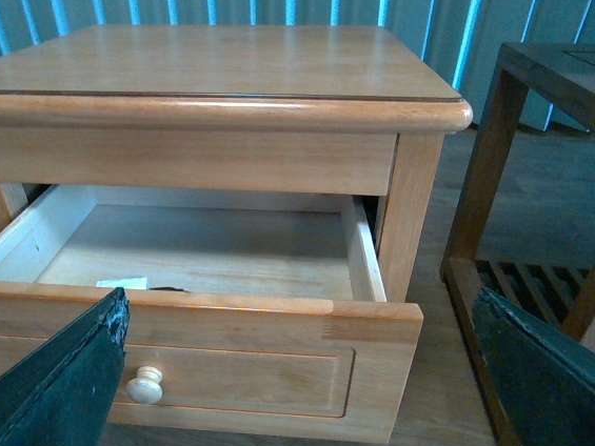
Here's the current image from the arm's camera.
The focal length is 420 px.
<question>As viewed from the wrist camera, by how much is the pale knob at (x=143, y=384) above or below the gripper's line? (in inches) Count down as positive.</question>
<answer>+7.2</answer>
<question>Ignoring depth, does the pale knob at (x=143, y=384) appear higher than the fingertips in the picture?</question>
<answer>no</answer>
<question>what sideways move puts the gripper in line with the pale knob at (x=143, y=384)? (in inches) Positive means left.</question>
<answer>+3.5</answer>
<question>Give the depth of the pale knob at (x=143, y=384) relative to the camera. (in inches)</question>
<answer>11.4</answer>
